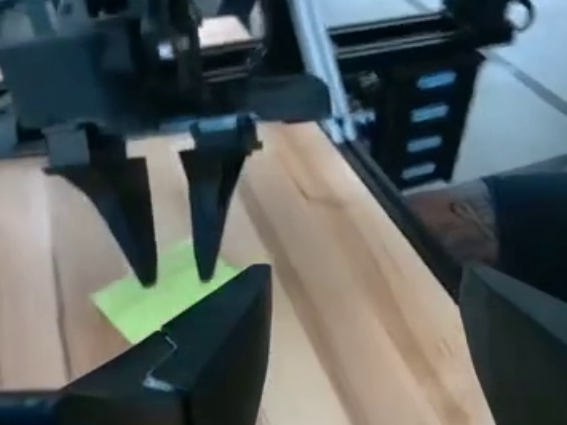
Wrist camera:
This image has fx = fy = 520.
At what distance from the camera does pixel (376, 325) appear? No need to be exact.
~0.31 meters
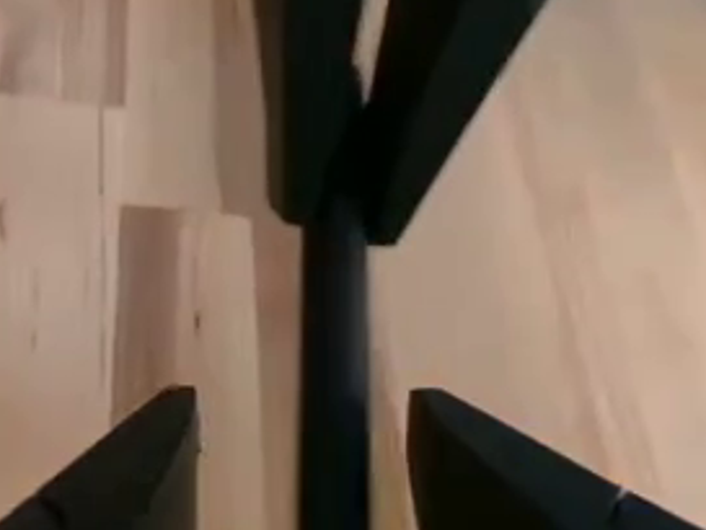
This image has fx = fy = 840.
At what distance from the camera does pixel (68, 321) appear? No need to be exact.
~0.24 meters
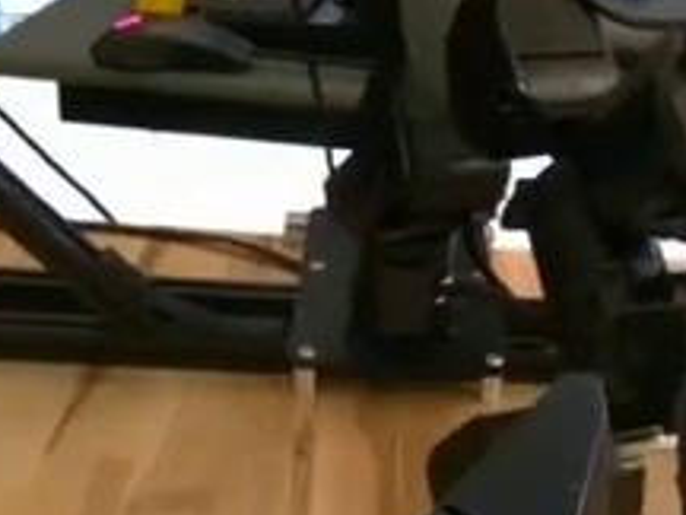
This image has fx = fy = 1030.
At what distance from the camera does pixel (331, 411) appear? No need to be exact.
~0.58 meters
